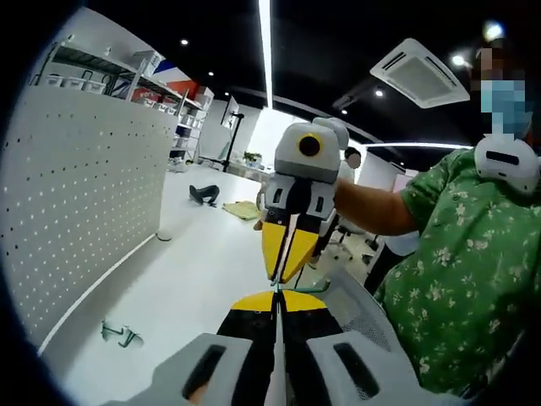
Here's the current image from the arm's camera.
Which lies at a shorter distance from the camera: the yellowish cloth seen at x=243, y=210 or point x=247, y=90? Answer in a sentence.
Checking the yellowish cloth seen at x=243, y=210 against point x=247, y=90, the one with less depth is the yellowish cloth seen at x=243, y=210.

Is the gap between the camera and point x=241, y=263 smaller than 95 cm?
yes

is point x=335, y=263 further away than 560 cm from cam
no

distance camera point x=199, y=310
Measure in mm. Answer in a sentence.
Relative to the camera, point x=199, y=310 sits at a depth of 309 mm.

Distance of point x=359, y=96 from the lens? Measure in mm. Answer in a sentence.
The distance between the lens and point x=359, y=96 is 2838 mm.

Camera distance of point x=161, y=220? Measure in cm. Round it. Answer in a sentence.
The distance between the lens and point x=161, y=220 is 57 cm.

